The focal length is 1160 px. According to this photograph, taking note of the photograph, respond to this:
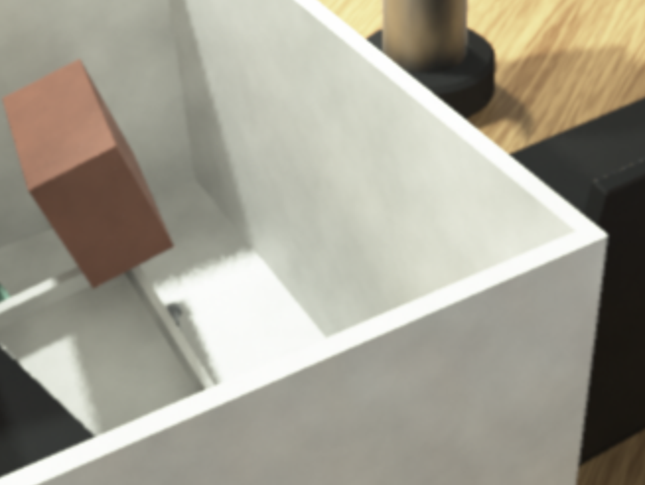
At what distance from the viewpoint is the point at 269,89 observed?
0.618 m

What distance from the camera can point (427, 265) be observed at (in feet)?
1.707

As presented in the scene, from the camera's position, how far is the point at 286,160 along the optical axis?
632 mm

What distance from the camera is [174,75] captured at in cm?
75.1

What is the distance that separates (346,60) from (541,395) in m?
0.177

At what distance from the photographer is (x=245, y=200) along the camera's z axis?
721 millimetres

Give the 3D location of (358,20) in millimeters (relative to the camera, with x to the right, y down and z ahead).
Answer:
(30, -188, 974)

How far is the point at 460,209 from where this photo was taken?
47.3 centimetres

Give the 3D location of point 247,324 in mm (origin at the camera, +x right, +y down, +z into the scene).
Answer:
(-44, 48, 690)

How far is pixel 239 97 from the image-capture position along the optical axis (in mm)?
664

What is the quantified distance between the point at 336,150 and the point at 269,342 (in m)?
0.156

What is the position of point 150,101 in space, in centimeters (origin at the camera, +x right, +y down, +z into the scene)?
(-11.2, -9.2, 75.3)

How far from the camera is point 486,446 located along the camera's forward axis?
1.428 feet

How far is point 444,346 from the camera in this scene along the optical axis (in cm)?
38.9
